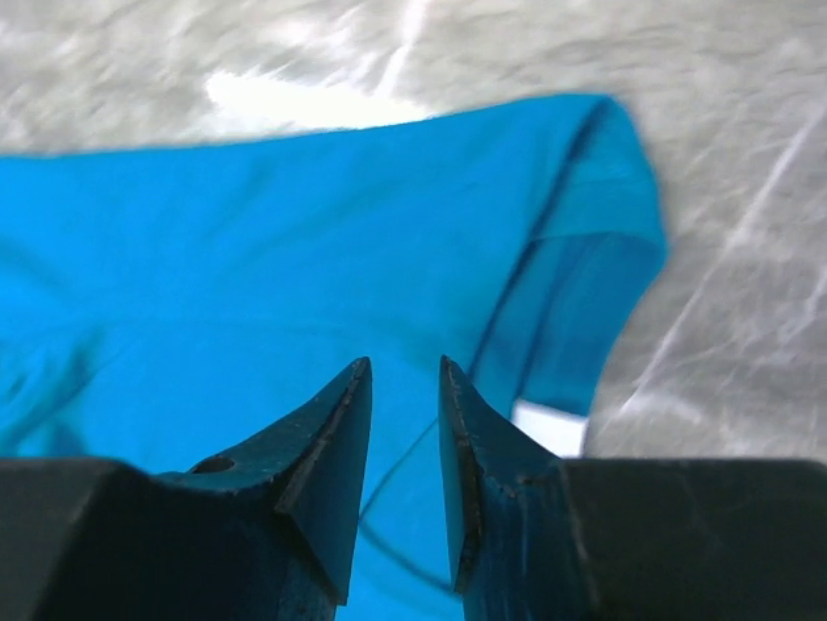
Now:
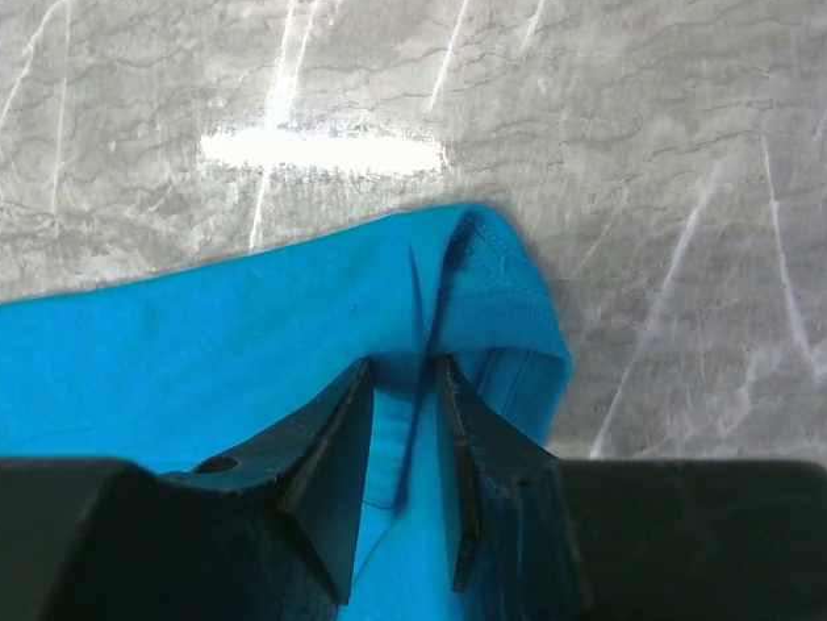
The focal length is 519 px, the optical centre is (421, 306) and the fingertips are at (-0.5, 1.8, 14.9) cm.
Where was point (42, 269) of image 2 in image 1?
[144, 122]
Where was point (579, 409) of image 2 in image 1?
[656, 306]
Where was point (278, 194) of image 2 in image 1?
[412, 69]
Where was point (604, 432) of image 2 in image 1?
[674, 330]
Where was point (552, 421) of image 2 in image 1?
[629, 315]
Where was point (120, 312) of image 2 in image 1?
[222, 168]
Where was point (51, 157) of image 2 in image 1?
[181, 8]
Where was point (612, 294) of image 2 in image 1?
[710, 199]
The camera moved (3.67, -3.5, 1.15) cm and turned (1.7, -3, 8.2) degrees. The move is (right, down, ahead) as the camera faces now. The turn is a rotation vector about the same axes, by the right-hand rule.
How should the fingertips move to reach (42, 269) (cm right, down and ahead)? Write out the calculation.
Match in image 1: (144, 122)
Lens distortion: small
Corrected for the turn = (144, 122) rotated by (-1.7, 3, -8.2) degrees = (159, 182)
Parallax in x = 159 - 42 = 117 px
Pixels from centre = 159 - 421 = -262 px
Depth = (focal length · move right - pixels from centre · move ahead) / parallax = (519 · 3.67 - (-262) · 1.15) / 117 = (1904.73 - (-301.3)) / 117 = 2206.03 / 117 = 18.9 cm
Right of the camera ≈ -14.0 cm
Down from the camera ≈ -1.4 cm
Offset = (right, down, depth) - fingertips = (-14.0, -1.4, 18.9) - (-0.5, 1.8, 14.9) = (-13.5, -3.2, 4.0) cm
Is that point where the fingertips would close? no
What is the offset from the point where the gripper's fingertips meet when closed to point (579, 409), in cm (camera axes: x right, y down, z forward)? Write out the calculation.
Match in image 1: (656, 306)
Lens distortion: small
Corrected for the turn = (656, 306) rotated by (-1.7, 3, -8.2) degrees = (688, 285)
Parallax in y = 285 - 409 = -124 px
Pixels from centre = 285 - 306 = -21 px
Depth = (focal length · move down - pixels from centre · move ahead) / parallax = (519 · (-3.5) - (-21) · 1.15) / (-124) = (-1816.5 - (-24.15)) / (-124) = -1792.35 / (-124) = 14.5 cm
Right of the camera = (x - centre x) · depth / focal length = (579 - 421) · 14.5 / 519 = 4.4 cm
Down from the camera = (y - centre y) · depth / focal length = (409 - 306) · 14.5 / 519 = 2.9 cm
Offset = (right, down, depth) - fingertips = (4.4, 2.9, 14.5) - (-0.5, 1.8, 14.9) = (4.9, 1.1, -0.4) cm
Is that point where the fingertips would close? maybe
